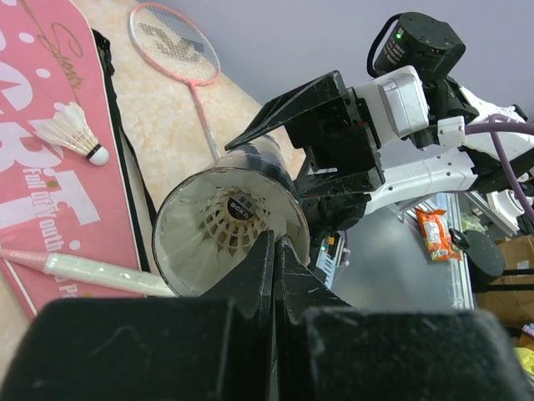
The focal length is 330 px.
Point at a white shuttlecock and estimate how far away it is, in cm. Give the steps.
Location: (68, 129)
Endpoints: (54, 116), (96, 164)
Size in pixels = √((96 − 54)² + (164 − 116)²) = 64 px
True size ≈ 7.8 cm
Distance from the camera = focal length × true size ÷ size in pixels = 330 × 7.8 ÷ 64 = 40.2 cm
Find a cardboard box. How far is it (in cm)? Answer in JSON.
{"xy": [512, 307], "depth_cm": 224.8}
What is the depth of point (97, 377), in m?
0.030
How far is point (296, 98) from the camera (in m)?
0.291
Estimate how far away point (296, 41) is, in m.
0.738
